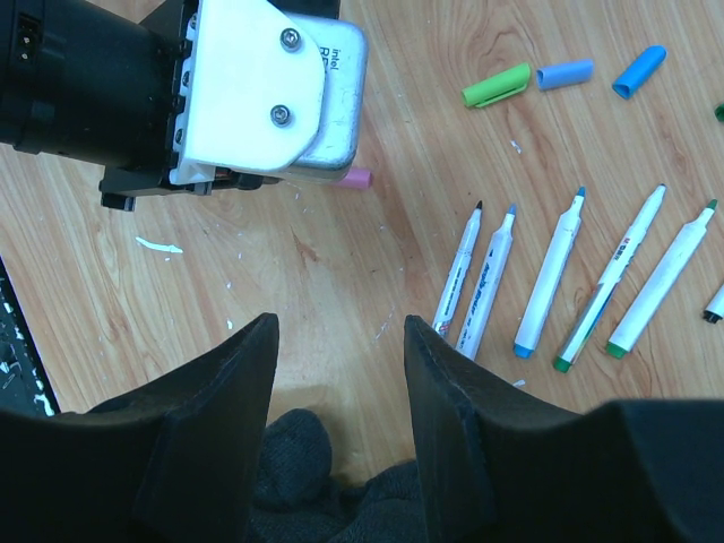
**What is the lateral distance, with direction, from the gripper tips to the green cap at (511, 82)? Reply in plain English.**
To line the gripper up with the green cap at (511, 82), it needs to move 9.9 centimeters right.

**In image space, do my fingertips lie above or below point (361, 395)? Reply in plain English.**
The fingertips appear above point (361, 395) in the photo.

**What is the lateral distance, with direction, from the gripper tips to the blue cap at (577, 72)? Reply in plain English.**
To line the gripper up with the blue cap at (577, 72), it needs to move 13.8 centimeters right.

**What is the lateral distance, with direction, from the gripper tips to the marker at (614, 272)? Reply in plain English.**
To line the gripper up with the marker at (614, 272), it needs to move 16.3 centimeters right.

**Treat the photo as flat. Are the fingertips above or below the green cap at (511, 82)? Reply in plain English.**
The fingertips appear below the green cap at (511, 82) in the photo.

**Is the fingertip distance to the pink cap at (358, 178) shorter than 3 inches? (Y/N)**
N

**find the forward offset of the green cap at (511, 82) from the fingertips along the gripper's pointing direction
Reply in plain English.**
In the gripper's forward direction, the gap from the tips to the green cap at (511, 82) measures 17.6 centimeters.

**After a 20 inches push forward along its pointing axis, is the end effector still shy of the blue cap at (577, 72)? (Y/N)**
N

